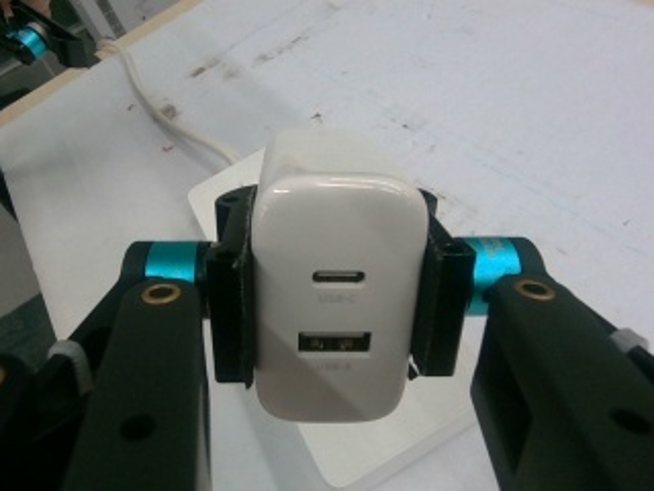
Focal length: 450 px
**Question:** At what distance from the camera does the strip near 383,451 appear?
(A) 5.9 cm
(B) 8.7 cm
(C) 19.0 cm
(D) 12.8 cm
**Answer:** (C) 19.0 cm

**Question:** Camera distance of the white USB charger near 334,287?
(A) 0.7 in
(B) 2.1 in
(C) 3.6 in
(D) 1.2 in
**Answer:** (C) 3.6 in

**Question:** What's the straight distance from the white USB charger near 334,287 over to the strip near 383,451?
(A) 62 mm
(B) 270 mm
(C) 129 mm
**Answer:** (C) 129 mm

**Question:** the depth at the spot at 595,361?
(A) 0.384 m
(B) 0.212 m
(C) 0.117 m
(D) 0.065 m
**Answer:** (D) 0.065 m

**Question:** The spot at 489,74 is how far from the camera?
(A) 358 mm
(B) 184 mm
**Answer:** (A) 358 mm

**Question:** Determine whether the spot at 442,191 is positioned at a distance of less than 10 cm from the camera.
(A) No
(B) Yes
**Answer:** (A) No

